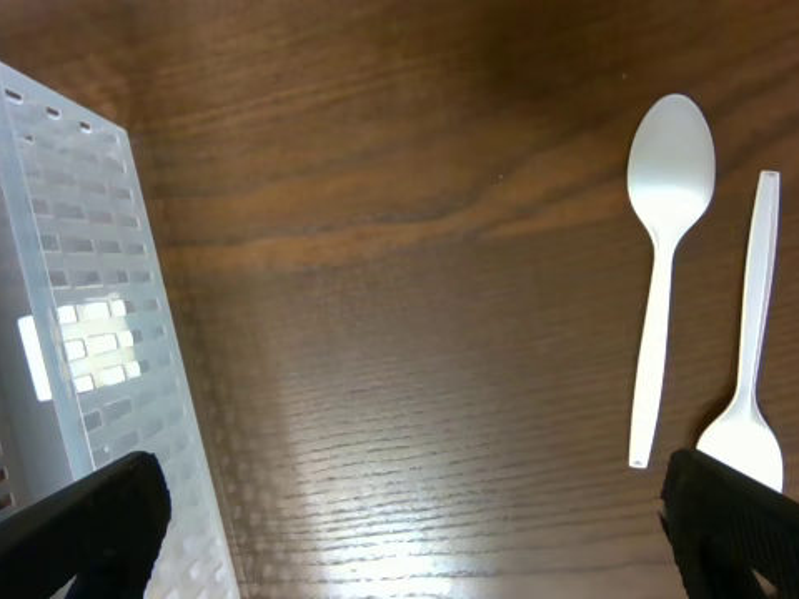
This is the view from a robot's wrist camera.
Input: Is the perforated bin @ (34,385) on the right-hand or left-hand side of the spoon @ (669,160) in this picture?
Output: left
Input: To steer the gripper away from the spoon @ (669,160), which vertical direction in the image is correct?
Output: down
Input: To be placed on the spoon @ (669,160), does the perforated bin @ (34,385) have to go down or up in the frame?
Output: up
